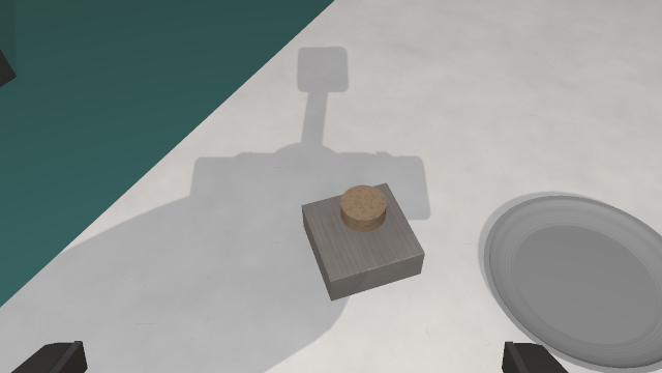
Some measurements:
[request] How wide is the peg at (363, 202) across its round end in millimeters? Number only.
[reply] 31
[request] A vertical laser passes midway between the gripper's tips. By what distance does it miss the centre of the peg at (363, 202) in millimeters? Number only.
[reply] 179
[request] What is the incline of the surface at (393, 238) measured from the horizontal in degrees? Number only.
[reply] 0
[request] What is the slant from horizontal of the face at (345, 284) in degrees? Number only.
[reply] 90
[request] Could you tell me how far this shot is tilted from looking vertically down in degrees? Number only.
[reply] 41
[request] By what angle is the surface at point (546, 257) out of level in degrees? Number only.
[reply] 0
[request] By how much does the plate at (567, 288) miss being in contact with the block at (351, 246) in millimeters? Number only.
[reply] 42
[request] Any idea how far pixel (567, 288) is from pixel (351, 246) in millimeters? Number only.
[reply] 148
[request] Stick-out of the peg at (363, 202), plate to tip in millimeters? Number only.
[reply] 13
